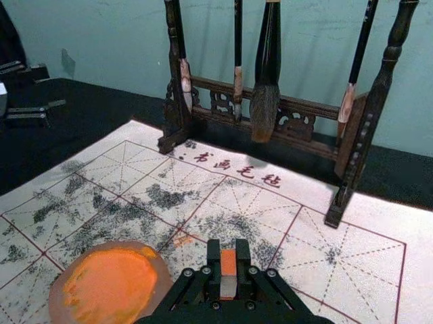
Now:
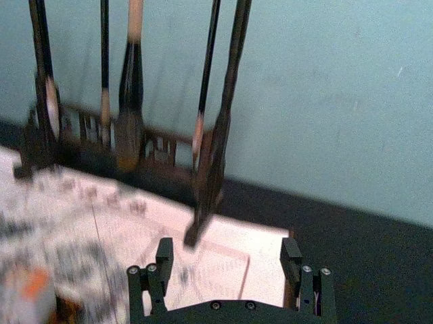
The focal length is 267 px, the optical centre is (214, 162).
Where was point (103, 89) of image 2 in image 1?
[236, 61]
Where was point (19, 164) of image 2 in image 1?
[163, 140]
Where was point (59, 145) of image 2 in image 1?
[191, 119]
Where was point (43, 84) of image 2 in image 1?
[178, 65]
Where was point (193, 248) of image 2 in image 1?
[336, 228]
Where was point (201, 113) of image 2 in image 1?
[354, 80]
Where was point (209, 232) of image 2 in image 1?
[353, 212]
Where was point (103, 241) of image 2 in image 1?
[245, 215]
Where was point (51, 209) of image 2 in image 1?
[194, 181]
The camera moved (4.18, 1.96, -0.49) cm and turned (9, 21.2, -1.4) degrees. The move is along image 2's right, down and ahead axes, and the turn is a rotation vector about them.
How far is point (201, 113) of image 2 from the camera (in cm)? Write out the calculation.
Same point in image 1: (354, 80)
Lens distortion: small
Corrected for the turn = (354, 80) rotated by (-9, -21.2, 1.4) degrees = (243, 133)
Disparity in x = 243 − 201 = 42 px
Pixels from centre = 243 − 214 = 29 px
Depth = (focal length × move right − pixels from centre × move ahead) ÷ disparity = (267 × 4.18 − 29 × (-0.49)) ÷ 42 = (1116.06 − (-14.21)) ÷ 42 = 1130.27 ÷ 42 = 26.9 cm
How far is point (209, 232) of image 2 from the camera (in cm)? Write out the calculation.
Same point in image 1: (353, 212)
Lens distortion: small
Corrected for the turn = (353, 212) rotated by (-9, -21.2, 1.4) degrees = (245, 251)
Disparity in x = 245 − 209 = 36 px
Pixels from centre = 245 − 214 = 31 px
Depth = (focal length × move right − pixels from centre × move ahead) ÷ disparity = (267 × 4.18 − 31 × (-0.49)) ÷ 36 = (1116.06 − (-15.19)) ÷ 36 = 1131.25 ÷ 36 = 31.4 cm
